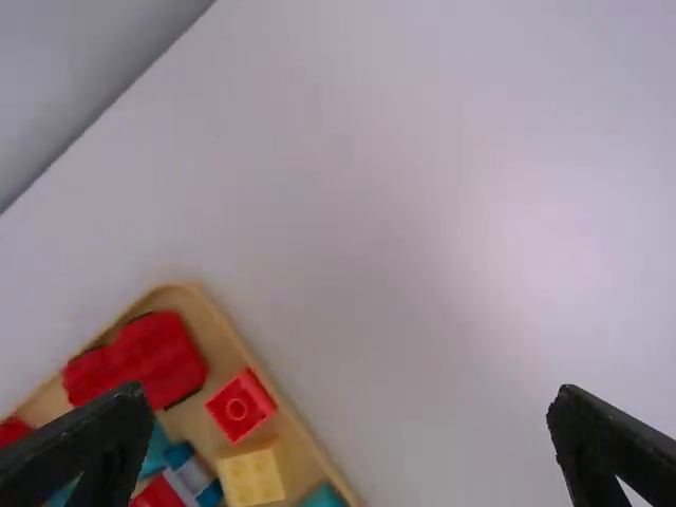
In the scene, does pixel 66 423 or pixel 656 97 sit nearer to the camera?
pixel 66 423

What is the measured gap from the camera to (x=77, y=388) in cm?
26.8

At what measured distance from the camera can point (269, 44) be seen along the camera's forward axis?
270mm

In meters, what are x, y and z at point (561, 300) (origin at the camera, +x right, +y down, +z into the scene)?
(0.125, 0.025, 0.239)

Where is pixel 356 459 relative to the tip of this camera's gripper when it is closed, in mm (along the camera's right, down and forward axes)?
(6, 95, 168)

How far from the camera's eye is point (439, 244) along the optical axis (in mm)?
252

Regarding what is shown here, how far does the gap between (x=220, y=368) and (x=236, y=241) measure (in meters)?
0.086

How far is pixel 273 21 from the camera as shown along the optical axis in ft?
0.884

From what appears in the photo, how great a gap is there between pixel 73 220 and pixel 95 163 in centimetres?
4.5

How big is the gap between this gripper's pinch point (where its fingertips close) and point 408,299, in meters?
0.165

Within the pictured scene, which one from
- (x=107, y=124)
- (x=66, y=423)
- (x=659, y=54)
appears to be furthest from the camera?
(x=107, y=124)

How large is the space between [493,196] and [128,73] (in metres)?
0.279

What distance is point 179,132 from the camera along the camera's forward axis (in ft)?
0.930

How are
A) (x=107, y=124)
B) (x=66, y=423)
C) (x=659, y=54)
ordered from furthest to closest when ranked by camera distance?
(x=107, y=124), (x=659, y=54), (x=66, y=423)

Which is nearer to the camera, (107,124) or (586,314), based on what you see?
(586,314)

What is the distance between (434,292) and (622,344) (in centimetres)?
11.0

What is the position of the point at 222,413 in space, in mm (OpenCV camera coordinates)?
(-78, 97, 255)

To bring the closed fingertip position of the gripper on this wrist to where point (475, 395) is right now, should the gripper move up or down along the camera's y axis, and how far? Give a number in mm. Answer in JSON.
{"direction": "down", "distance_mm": 49}

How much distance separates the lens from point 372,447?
26.1 cm

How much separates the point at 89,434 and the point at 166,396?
0.654 ft

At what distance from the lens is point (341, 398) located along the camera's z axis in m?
0.264

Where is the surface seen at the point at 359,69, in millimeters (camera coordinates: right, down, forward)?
(8, -119, 259)

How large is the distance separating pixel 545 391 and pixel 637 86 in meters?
0.182

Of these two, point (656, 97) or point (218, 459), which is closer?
point (656, 97)

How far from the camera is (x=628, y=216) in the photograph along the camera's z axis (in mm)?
232

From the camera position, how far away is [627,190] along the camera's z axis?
232mm

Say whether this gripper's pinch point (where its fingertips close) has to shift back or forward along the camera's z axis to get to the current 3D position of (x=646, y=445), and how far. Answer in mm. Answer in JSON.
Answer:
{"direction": "back", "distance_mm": 29}
